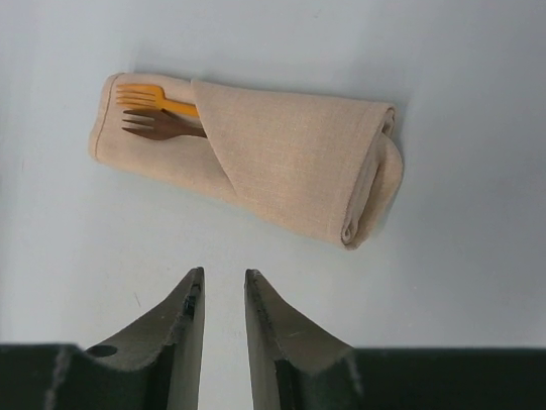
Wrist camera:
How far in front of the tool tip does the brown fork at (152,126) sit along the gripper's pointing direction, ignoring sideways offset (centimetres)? 18.6 centimetres.
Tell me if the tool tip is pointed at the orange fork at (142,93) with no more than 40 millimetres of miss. Nope.
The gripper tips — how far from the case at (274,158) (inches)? 4.7 inches.
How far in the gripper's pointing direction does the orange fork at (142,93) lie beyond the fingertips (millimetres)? 210 millimetres.
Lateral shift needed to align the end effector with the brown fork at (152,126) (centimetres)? Left by 6.0 centimetres.
